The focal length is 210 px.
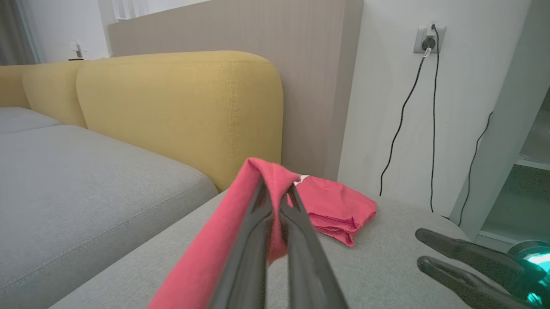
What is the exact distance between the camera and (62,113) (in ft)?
4.04

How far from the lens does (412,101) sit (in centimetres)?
75.9

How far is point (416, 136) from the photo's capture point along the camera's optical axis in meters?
0.79

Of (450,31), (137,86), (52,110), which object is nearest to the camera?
(450,31)

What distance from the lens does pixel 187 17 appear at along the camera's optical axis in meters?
0.93

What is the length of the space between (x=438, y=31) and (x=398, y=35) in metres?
0.12

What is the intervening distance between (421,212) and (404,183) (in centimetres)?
51.2

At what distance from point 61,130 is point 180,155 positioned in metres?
0.70

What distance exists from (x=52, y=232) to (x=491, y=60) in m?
1.20

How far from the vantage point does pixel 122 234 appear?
0.42 metres

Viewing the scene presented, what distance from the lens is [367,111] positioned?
85.0 cm

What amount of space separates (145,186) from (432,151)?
0.96m

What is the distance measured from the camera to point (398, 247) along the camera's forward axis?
13.00 inches

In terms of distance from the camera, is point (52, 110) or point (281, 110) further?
point (52, 110)

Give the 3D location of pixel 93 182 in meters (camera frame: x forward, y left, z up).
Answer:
(0.505, 0.448, -0.048)

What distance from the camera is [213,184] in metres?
0.66

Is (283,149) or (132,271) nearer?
(132,271)

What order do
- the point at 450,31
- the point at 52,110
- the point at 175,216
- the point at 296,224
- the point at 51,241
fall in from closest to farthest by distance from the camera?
the point at 296,224
the point at 51,241
the point at 175,216
the point at 450,31
the point at 52,110

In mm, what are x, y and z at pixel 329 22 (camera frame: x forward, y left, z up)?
(651, -173, 447)

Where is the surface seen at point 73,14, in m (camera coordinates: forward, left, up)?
(1.419, 1.459, 1.084)

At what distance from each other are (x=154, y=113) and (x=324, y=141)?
636 mm

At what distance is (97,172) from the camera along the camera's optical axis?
555mm
